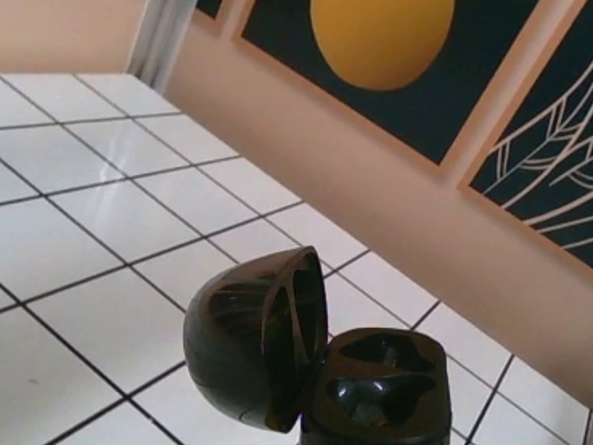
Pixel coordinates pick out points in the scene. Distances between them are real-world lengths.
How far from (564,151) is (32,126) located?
21.51 inches

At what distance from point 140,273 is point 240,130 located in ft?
1.256

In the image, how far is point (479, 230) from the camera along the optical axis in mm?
736

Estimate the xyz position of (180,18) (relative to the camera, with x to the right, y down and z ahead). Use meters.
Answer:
(-0.148, -0.264, 0.861)

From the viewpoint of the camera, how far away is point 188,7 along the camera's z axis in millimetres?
856

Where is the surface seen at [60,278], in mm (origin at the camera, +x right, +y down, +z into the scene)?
(-170, 42, 475)

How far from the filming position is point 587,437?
23.60 inches

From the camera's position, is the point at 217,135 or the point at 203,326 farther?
the point at 217,135

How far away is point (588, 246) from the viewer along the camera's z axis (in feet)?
2.232

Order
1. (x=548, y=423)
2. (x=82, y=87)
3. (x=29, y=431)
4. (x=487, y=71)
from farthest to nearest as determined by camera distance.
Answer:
(x=82, y=87)
(x=487, y=71)
(x=548, y=423)
(x=29, y=431)

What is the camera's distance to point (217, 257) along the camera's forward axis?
58.7cm

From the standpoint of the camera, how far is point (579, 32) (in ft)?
2.121

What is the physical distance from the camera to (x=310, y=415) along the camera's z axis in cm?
8.1

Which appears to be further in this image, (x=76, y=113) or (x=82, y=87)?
(x=82, y=87)

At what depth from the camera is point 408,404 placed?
0.091 meters

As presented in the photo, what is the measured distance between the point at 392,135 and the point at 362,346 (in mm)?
685

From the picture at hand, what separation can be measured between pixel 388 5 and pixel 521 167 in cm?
24.1
